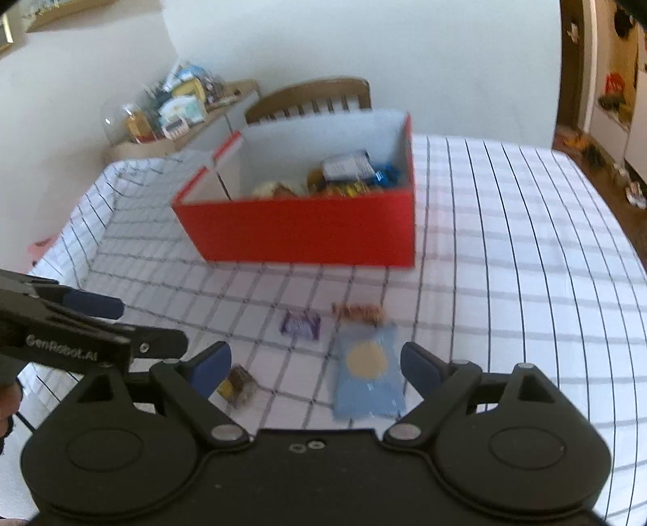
Prompt: How much distance lies between the spot at column 546, row 166 and the spot at column 209, row 92, point to point?
A. 229mm
B. 688mm
C. 1193mm
D. 396mm
Response: C.

Prompt: How much distance lies between the spot at column 157, row 423 and the spot at column 372, row 317, point to point?
A. 248mm
B. 444mm
C. 794mm
Response: A.

Prompt: How much distance lies between the spot at column 444, row 144 and the spot at column 384, row 422, point to point?
A. 346mm
B. 498mm
Response: B.

Prompt: If I'm looking through this camera, how far away is the spot at column 209, row 92?
A. 1015mm
B. 2161mm
Response: A.

